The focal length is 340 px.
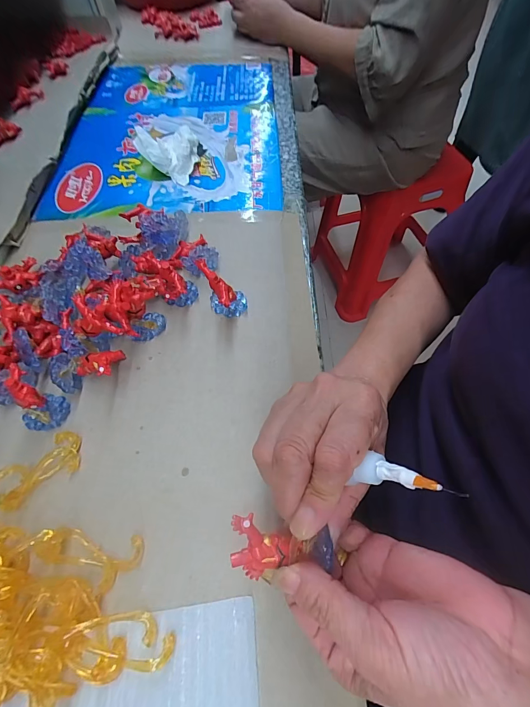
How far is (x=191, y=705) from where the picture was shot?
0.194m

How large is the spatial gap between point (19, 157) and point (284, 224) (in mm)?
350

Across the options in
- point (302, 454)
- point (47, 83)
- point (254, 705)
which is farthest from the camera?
point (47, 83)

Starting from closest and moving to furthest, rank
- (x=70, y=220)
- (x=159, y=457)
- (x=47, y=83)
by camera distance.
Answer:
(x=159, y=457) → (x=70, y=220) → (x=47, y=83)

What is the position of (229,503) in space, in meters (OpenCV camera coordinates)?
(-0.025, 0.111, 0.249)

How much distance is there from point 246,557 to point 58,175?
50.5 cm

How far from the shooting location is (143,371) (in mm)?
307

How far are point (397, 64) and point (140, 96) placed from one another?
0.427 meters

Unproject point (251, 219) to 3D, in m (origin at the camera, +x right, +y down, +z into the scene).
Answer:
(-0.014, -0.160, 0.408)

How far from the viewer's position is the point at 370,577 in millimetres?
193

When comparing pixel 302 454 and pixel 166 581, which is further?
pixel 166 581

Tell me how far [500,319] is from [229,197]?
33.8 centimetres

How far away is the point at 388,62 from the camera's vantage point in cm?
55.4

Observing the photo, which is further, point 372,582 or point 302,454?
point 372,582

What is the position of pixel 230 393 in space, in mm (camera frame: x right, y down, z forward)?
(-28, 35, 292)

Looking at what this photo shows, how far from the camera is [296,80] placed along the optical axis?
0.894 meters

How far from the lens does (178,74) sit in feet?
1.925

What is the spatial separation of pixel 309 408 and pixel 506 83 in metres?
1.344

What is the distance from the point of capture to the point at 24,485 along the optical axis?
0.858 ft

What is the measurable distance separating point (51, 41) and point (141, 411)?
728 millimetres

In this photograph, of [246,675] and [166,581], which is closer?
[246,675]

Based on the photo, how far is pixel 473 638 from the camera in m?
0.140

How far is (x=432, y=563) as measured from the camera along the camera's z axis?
175 millimetres
